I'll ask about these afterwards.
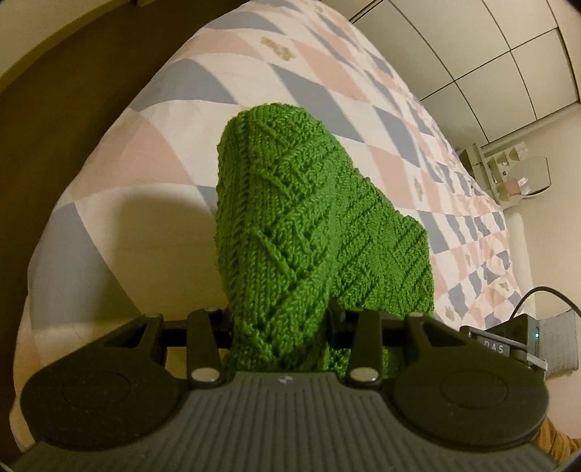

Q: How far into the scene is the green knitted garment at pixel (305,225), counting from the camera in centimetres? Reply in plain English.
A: The distance between the lens and the green knitted garment at pixel (305,225) is 10.4 cm.
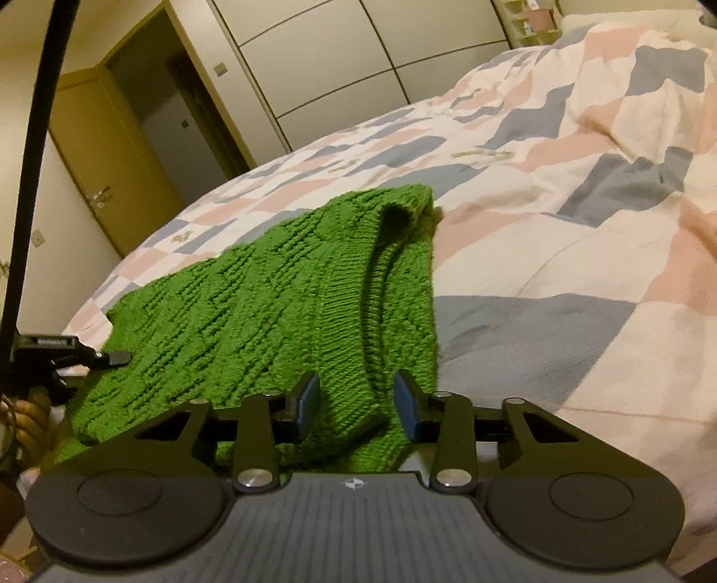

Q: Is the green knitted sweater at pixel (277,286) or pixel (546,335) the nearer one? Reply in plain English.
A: Looking at the green knitted sweater at pixel (277,286) and pixel (546,335), what sits nearer the lens is pixel (546,335).
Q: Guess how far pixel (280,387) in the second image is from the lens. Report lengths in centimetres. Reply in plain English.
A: The distance from the camera to pixel (280,387) in the second image comes out to 17.1 cm.
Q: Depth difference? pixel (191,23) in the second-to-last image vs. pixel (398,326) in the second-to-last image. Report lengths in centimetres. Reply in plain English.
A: Relative to the camera, pixel (191,23) in the second-to-last image is deeper than pixel (398,326) in the second-to-last image by 99.5 cm.
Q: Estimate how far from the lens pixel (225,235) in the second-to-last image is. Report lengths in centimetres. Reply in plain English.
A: The camera sees pixel (225,235) in the second-to-last image at a depth of 10.9 cm.
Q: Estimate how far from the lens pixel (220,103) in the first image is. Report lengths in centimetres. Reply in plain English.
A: The depth of pixel (220,103) in the first image is 30.7 cm.
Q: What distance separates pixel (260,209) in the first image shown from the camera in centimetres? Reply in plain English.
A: The camera is separated from pixel (260,209) in the first image shown by 10.4 cm.
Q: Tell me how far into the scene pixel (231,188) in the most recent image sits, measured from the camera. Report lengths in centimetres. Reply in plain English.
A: In camera coordinates, pixel (231,188) in the most recent image has a depth of 121.5 cm.
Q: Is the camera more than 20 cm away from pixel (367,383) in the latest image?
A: no
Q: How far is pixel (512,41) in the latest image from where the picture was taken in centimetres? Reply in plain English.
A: The z-distance from the camera to pixel (512,41) in the latest image is 147.7 cm.
